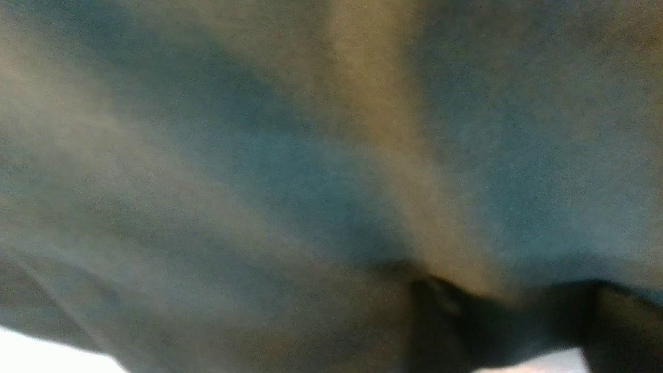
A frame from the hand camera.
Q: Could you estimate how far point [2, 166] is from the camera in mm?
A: 119 millimeters
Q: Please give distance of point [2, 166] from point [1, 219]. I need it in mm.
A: 16 millimeters
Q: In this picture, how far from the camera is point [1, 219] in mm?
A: 125 millimeters
